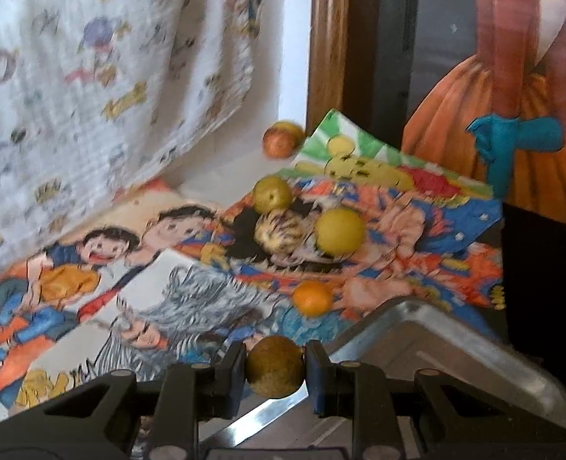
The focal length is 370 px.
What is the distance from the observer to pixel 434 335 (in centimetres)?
30.5

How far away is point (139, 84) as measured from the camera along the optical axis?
40.5 centimetres

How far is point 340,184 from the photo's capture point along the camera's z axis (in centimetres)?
55.2

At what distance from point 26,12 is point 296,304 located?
0.400 metres

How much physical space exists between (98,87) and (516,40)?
2.798 feet

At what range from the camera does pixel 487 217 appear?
447mm

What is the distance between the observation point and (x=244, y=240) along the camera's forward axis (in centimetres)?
44.3

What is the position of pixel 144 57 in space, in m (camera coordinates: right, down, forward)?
(-0.170, -0.219, 0.395)

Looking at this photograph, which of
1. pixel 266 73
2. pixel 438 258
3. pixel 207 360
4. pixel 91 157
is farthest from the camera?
pixel 266 73

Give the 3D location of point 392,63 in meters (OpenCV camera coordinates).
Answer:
(0.275, -0.423, 0.823)

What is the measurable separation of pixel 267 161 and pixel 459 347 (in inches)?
19.65

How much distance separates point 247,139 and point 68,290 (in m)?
0.471

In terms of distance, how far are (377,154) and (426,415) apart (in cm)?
69.2

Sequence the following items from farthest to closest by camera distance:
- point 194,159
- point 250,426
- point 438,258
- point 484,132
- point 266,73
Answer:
point 484,132 > point 266,73 > point 194,159 > point 438,258 > point 250,426

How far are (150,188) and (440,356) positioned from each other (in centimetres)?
44.1

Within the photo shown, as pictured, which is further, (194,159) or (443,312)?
(194,159)

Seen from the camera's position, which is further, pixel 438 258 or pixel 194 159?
pixel 194 159

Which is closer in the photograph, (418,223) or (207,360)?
(207,360)

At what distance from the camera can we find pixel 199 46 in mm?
495

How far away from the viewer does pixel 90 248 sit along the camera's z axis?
406mm

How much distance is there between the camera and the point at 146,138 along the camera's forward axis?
1.495 feet

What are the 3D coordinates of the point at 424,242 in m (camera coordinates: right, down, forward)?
(0.184, 0.013, 0.448)

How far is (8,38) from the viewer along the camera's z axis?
239 millimetres
